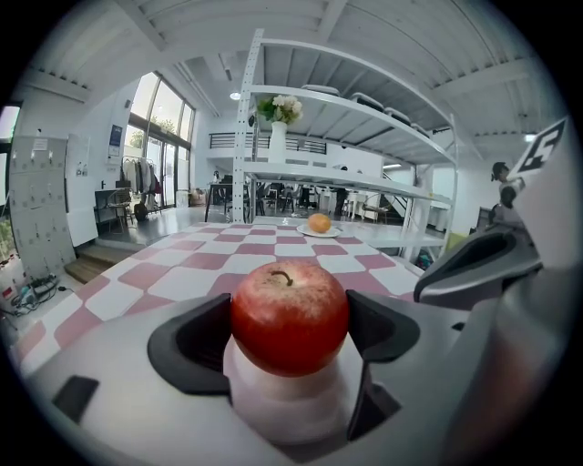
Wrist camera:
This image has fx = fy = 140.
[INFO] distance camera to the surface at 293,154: 545.0 cm
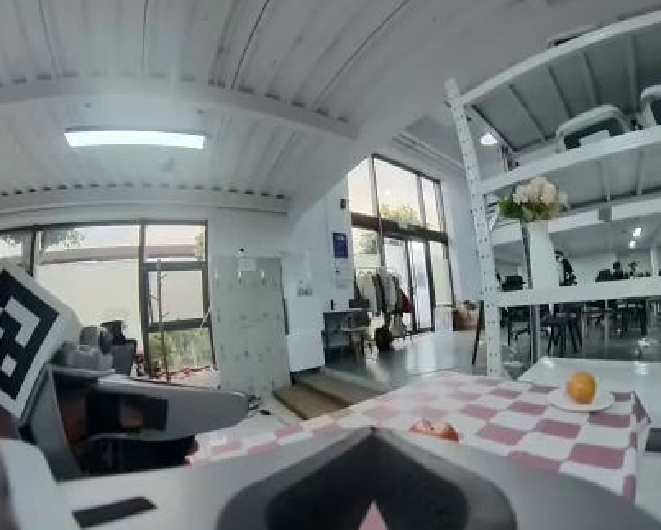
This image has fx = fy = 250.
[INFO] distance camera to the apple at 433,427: 28.0 cm
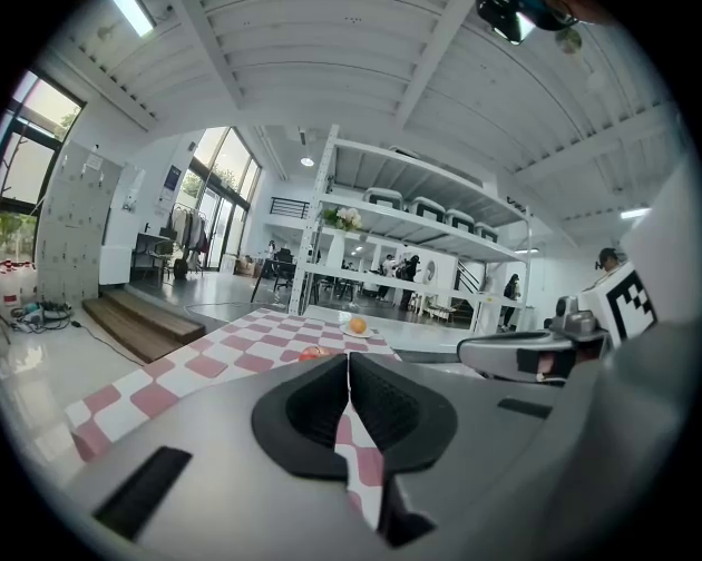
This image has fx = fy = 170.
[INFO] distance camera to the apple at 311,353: 33.1 cm
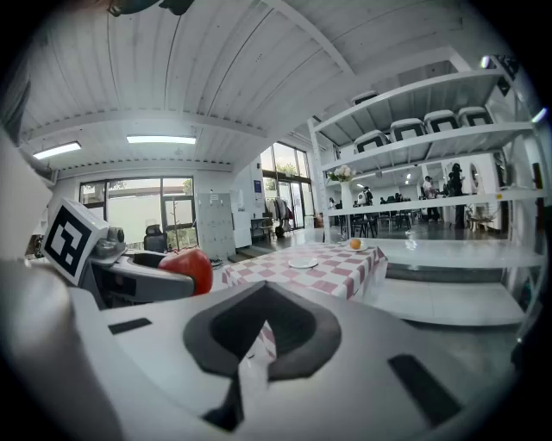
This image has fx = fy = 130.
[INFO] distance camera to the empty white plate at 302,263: 64.7 cm
